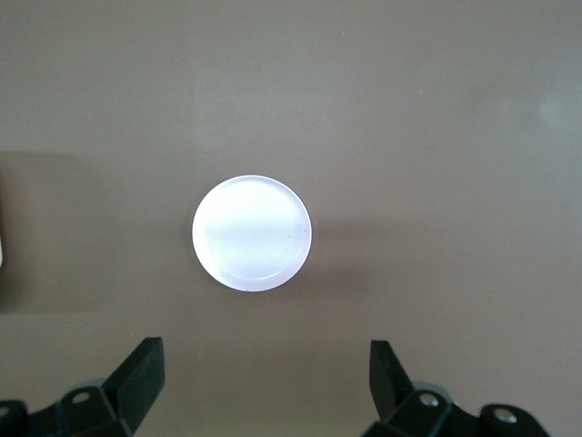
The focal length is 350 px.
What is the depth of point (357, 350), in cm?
60.8
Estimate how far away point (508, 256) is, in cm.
59.2
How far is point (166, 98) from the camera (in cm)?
52.8
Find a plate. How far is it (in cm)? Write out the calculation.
Location: (251, 225)
Edge pixels: (210, 191), (293, 274)
Size in pixels = √((293 − 210)² + (274 − 191)²) = 117 px
Real size ≈ 18.4 cm
Depth = focal length × real size / size in pixels = 350 × 18.4 / 117 = 55.0 cm
